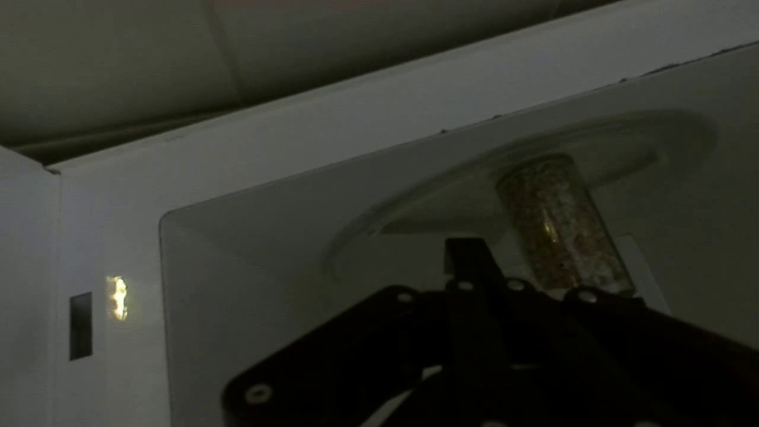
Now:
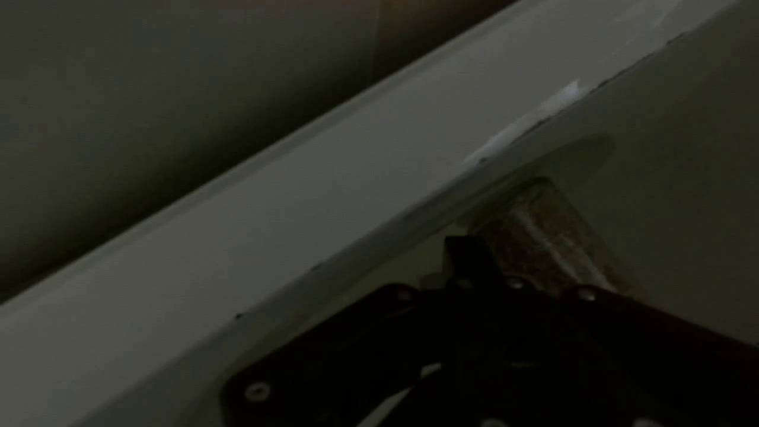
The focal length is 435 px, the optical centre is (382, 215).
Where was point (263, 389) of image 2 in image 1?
on the gripper
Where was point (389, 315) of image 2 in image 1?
on the gripper
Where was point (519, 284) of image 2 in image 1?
on the gripper
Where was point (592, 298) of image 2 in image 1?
on the gripper
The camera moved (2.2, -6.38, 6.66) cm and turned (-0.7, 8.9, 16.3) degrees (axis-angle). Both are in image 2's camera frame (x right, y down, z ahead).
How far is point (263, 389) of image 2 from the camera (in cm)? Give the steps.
Same point in image 1: it moves with the camera, so can't triangulate
Estimated depth ≈ 8.6 cm
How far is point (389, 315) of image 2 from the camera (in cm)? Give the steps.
Same point in image 1: it moves with the camera, so can't triangulate
Estimated depth ≈ 11.1 cm
